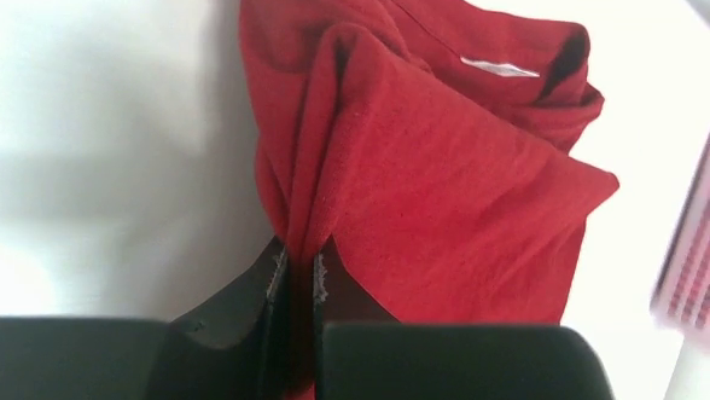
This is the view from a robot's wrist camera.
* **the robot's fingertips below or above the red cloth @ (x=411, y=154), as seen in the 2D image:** below
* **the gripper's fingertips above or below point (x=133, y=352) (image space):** above
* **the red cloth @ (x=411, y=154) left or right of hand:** right
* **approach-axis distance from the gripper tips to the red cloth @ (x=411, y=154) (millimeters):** 52
